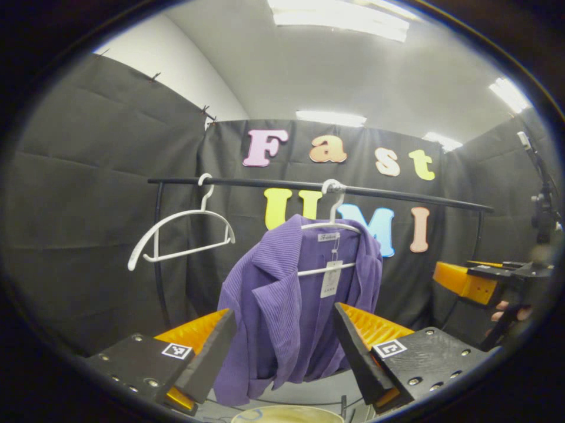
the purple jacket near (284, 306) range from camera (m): 0.2
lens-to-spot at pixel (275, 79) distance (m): 1.9
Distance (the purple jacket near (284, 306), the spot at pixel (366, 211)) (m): 0.9
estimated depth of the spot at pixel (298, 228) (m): 0.3
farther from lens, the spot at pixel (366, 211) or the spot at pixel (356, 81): spot at pixel (356, 81)
